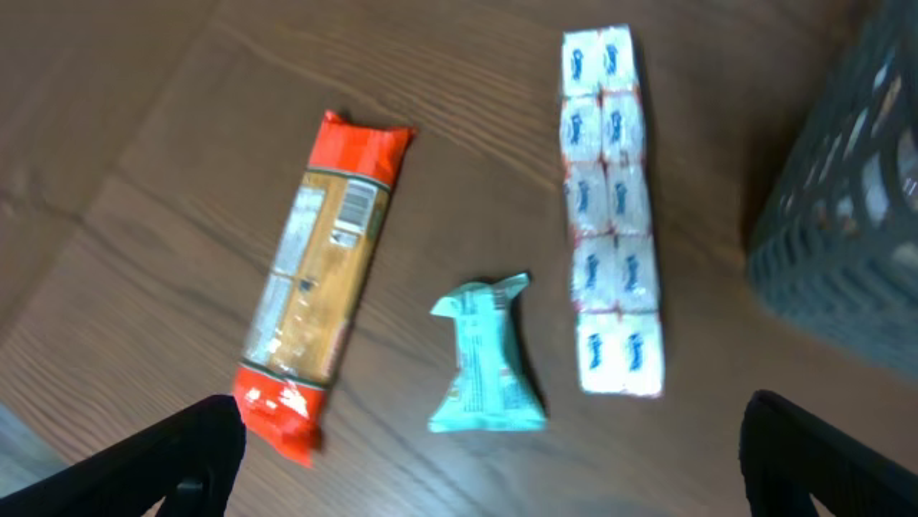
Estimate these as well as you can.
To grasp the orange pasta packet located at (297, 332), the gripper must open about 7.9 cm.
